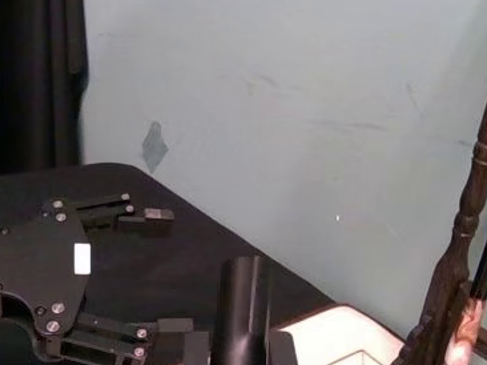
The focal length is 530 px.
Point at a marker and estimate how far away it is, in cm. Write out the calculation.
Location: (240, 323)
Endpoints: (211, 353), (266, 357)
Apparent span = √((266 − 211)² + (357 − 353)²) = 55 px
True span ≈ 1.7 cm
Distance = focal length × true span / apparent span = 530 × 1.7 / 55 = 16.4 cm
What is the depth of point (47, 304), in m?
0.252
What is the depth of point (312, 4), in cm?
48.0
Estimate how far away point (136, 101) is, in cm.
76.6
